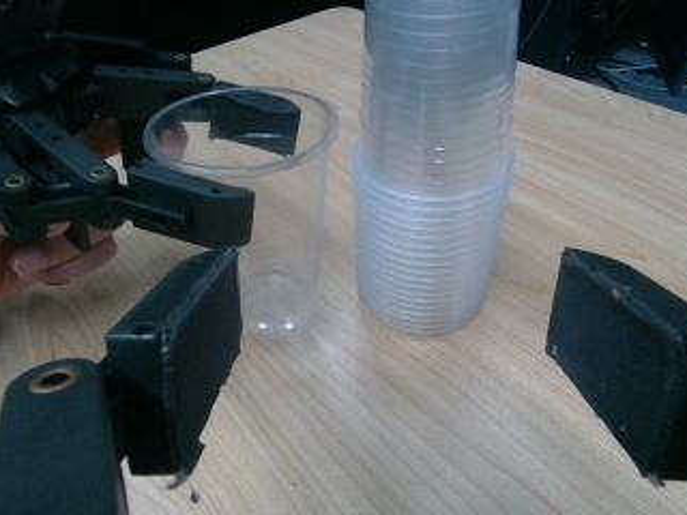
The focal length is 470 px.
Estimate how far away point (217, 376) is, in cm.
8.9
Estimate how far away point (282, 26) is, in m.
0.594
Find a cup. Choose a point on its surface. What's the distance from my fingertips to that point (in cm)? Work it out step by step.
Where the fingertips would meet: at (386, 284), depth ≈ 11.2 cm
Cup: at (260, 129), depth ≈ 20.5 cm
Forward = object depth - fingertip depth = 20.5 - 11.2 = 9.3 cm
Right of the fingertips ≈ -4.8 cm
Down from the fingertips ≈ -6.2 cm
Distance = √(forward² + right² + down²) = √(9.3² + (-4.8)² + (-6.2)²) = 12.2 cm
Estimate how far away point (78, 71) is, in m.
0.183
